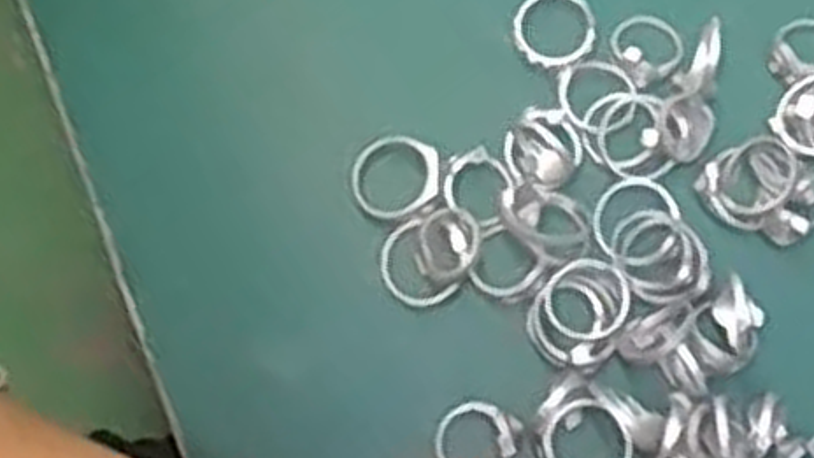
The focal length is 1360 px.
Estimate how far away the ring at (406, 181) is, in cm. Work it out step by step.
Edges: (349, 179), (443, 179)
True size ≈ 2.7 cm
Apparent size = 443 - 349 = 94 px
Depth = focal length · true size / apparent size = 1360 · 2.7 / 94 = 39.1 cm
